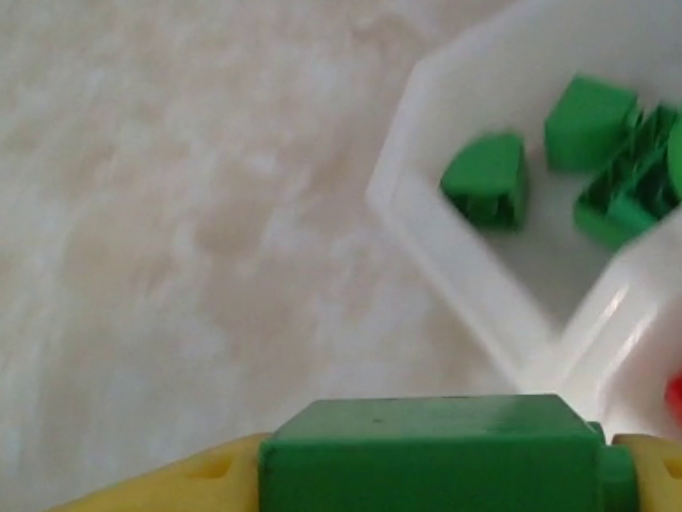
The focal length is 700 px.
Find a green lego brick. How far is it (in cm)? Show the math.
Pixel: (594, 114)
Endpoints: (559, 170), (613, 86)
Span in the image = √((613 - 559)² + (170 - 86)²) = 100 px
Actual span ≈ 4.2 cm
Distance = focal length × actual span / span in the image = 700 × 4.2 / 100 = 29.4 cm
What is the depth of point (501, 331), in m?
0.245
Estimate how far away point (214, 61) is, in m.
0.420
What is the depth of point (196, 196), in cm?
36.2
